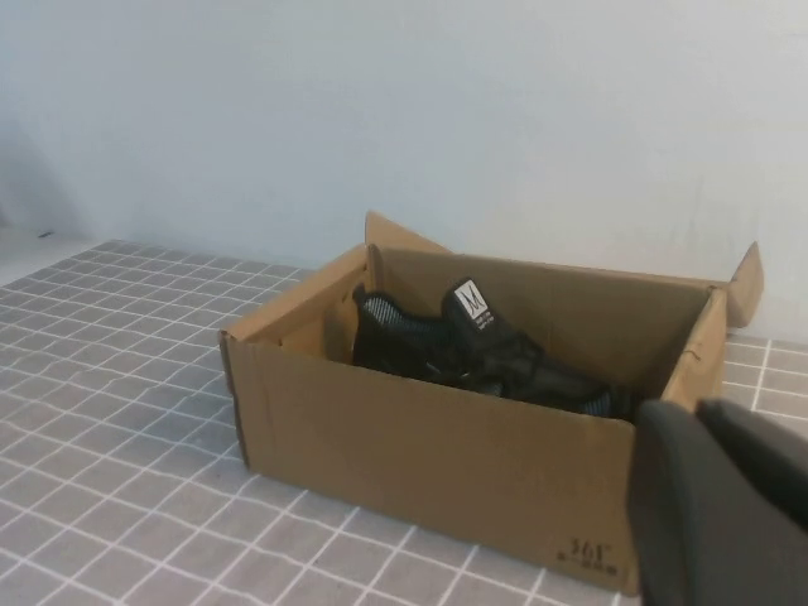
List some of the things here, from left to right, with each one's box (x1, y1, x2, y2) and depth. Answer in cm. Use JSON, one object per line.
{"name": "brown cardboard box", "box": [221, 213, 763, 593], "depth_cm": 46.9}
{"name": "black mesh shoe", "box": [354, 279, 631, 418], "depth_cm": 60.1}

